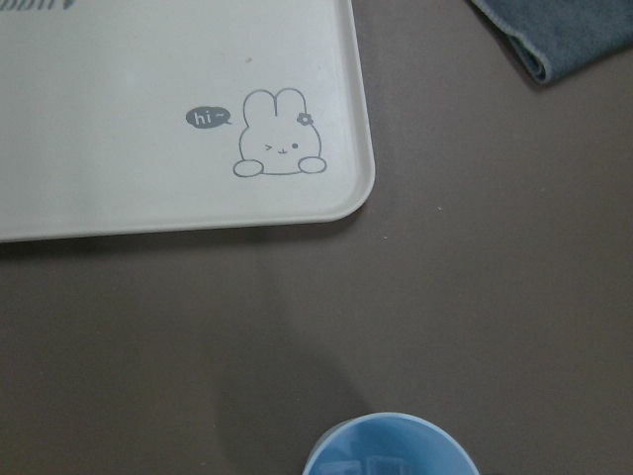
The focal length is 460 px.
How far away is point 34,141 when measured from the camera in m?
0.286

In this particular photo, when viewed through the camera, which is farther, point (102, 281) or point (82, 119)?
point (82, 119)

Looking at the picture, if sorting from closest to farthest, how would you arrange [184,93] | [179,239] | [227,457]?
1. [227,457]
2. [179,239]
3. [184,93]

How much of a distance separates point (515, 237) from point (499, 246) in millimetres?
13

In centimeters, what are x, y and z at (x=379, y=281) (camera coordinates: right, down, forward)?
(3.8, 2.5, 28.1)

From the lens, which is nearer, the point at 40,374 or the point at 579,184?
the point at 40,374

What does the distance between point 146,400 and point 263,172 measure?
14.9 centimetres

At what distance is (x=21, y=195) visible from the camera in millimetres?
276

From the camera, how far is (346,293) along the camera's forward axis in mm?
278

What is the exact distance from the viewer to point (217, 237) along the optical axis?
280 millimetres

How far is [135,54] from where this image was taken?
309 millimetres

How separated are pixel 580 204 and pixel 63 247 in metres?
0.329

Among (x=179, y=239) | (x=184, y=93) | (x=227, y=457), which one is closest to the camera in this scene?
(x=227, y=457)

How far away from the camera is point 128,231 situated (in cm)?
26.9

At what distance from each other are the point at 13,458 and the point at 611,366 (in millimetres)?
342

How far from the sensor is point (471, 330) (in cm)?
27.8

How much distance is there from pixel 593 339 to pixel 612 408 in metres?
0.040

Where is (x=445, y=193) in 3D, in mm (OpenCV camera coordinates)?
(84, -31, 302)

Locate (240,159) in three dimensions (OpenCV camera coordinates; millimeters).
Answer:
(-49, -51, 294)

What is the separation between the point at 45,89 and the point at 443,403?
315 millimetres

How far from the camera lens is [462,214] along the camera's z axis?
298 millimetres

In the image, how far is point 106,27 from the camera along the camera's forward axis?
313 mm
